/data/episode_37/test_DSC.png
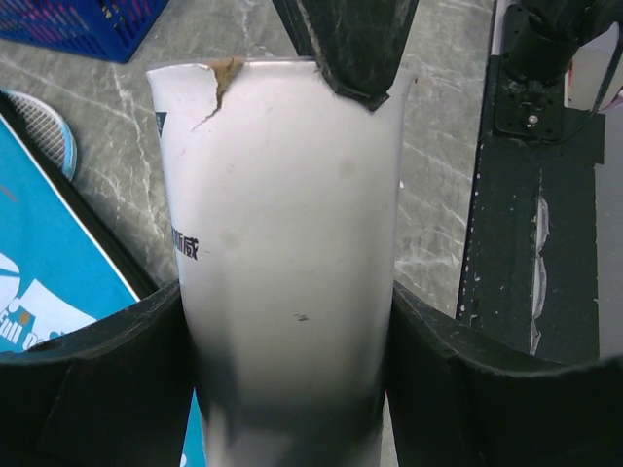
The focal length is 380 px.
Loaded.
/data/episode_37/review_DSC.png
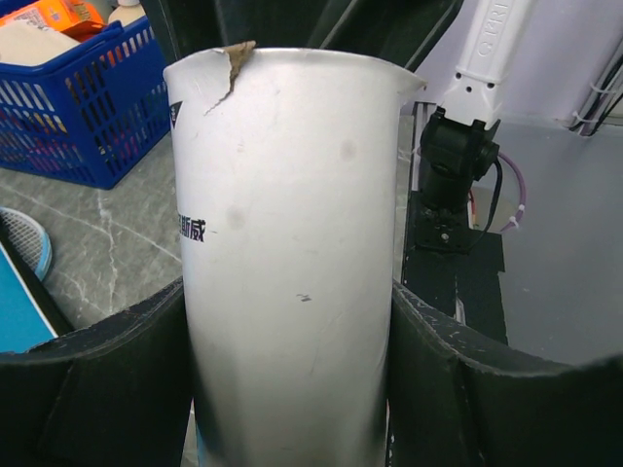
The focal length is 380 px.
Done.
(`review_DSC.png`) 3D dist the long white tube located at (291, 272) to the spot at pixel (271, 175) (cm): 2
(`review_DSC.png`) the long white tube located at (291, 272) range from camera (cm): 9
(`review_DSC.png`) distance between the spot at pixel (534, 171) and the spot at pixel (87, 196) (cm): 70
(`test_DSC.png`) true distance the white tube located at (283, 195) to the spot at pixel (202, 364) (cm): 5
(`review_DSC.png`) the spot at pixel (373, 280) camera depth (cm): 10
